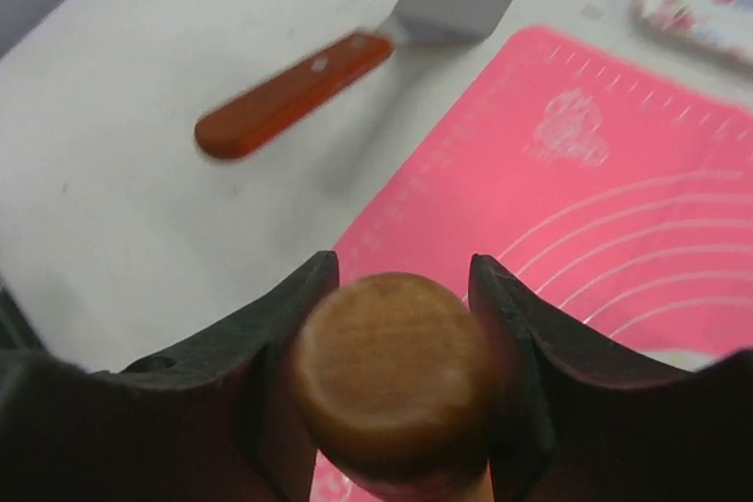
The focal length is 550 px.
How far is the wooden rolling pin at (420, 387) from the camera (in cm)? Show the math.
Actual span ≈ 2.9 cm
Opposite edges: (295, 387), (495, 387)
Span in the image = 495 − 295 = 200 px
Distance from the camera = focal length × actual span ÷ span in the image = 550 × 2.9 ÷ 200 = 8.0 cm
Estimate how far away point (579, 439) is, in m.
0.060
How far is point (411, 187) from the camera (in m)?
0.293
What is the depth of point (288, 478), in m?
0.096
